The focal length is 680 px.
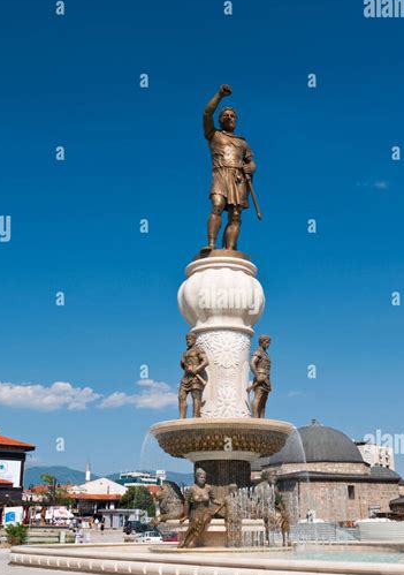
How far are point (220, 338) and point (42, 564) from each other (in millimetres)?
7253

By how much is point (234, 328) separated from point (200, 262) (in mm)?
2148

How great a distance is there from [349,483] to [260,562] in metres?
66.2

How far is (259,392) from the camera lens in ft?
59.0

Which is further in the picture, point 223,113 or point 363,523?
point 363,523

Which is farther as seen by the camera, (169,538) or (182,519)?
(169,538)

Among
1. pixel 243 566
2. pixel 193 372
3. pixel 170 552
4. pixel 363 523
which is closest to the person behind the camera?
pixel 243 566

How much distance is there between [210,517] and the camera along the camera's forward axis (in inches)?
565

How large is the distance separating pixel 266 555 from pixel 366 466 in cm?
6736

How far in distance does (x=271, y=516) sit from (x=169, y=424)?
3257 millimetres

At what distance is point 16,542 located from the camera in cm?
3048

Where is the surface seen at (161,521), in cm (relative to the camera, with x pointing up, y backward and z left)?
(-607, -1740, 105)

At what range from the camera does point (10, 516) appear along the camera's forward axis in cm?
4119

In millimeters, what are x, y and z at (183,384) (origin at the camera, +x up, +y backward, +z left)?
(-2571, -17981, 488)

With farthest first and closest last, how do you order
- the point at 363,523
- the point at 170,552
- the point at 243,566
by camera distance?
the point at 363,523
the point at 170,552
the point at 243,566

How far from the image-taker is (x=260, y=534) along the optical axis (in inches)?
627

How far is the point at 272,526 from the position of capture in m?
15.8

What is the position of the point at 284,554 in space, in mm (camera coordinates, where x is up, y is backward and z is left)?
(-5721, -14213, -1774)

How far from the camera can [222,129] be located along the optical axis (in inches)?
821

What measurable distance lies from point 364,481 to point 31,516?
116ft

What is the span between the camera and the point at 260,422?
52.7ft

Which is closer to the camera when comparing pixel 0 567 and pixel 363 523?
pixel 0 567

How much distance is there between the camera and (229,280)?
18.7 metres
